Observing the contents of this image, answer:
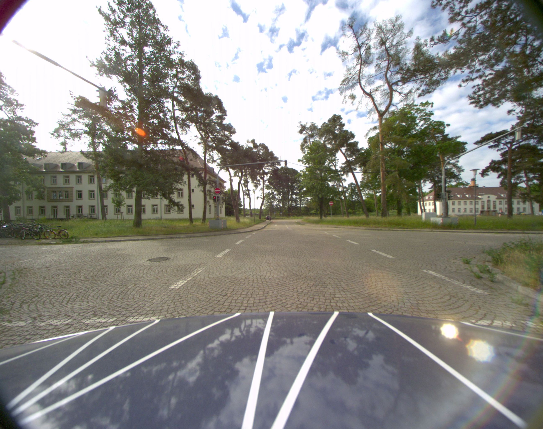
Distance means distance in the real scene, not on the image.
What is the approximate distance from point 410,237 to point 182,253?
13.9 metres

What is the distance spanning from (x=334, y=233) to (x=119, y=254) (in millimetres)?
14029

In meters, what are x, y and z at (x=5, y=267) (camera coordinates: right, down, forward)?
(-9.78, 1.85, 6.98)

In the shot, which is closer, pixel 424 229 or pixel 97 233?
pixel 97 233

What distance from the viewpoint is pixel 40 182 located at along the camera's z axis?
1535 inches

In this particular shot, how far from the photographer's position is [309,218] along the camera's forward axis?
1554 inches

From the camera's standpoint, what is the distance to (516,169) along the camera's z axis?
2194cm

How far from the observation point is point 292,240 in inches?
453

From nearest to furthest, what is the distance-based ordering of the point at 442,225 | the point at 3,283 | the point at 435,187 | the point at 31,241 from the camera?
the point at 3,283, the point at 31,241, the point at 442,225, the point at 435,187

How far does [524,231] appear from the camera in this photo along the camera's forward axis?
15334 millimetres

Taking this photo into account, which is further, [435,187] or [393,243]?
[435,187]

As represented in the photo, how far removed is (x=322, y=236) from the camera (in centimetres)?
1373

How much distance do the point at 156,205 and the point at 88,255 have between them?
131 feet

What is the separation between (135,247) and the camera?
10.1 meters

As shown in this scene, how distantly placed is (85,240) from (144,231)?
3871mm

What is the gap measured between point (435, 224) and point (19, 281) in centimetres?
2623

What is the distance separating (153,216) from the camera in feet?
141

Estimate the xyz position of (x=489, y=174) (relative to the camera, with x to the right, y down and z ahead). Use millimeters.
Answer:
(31114, -6026, 27383)

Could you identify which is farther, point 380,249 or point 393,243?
point 393,243

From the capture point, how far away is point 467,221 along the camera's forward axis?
60.9ft

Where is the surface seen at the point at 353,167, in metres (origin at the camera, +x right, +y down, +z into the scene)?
(14.16, -8.59, 33.34)

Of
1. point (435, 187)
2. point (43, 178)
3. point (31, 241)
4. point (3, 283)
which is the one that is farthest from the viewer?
point (435, 187)

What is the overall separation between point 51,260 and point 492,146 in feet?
145
